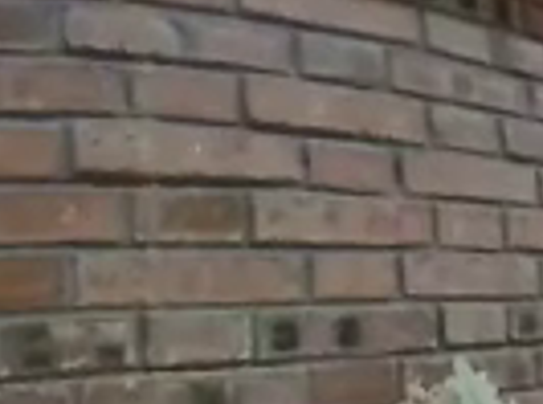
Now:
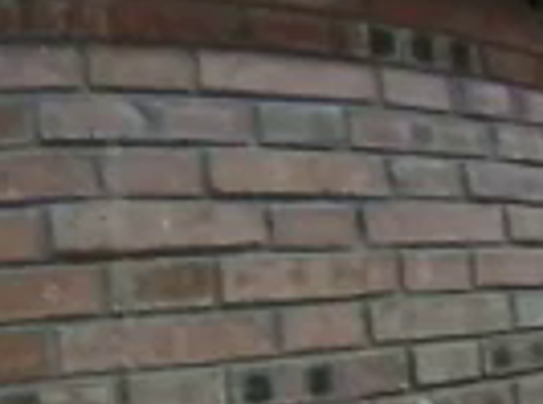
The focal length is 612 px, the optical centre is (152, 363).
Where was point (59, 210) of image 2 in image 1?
[83, 126]
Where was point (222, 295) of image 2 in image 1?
[252, 233]
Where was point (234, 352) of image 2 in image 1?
[262, 295]
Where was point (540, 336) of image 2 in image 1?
out of view
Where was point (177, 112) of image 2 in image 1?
[215, 33]
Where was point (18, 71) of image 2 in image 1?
out of view
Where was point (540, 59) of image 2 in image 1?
out of view
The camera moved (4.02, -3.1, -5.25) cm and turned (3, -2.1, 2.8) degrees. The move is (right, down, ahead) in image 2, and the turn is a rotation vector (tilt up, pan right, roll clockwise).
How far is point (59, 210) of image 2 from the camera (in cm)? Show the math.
Match in image 1: (83, 126)
Lens distortion: too large to triangulate
Estimated depth ≈ 59.5 cm
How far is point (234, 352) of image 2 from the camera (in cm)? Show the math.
Match in image 1: (262, 295)
Lens distortion: small
With the camera's turn undone = (262, 295) rotated by (-3, 2.1, -2.8) degrees = (282, 321)
Shift in x = 282 - 234 = 48 px
Pixels from centre = 282 - 152 = 130 px
Depth = (focal length · move right - pixels from centre · move ahead) / shift = (612 · 4.02 - 130 · (-5.25)) / 48 = (2460.24 - (-682.5)) / 48 = 3142.74 / 48 = 65.5 cm
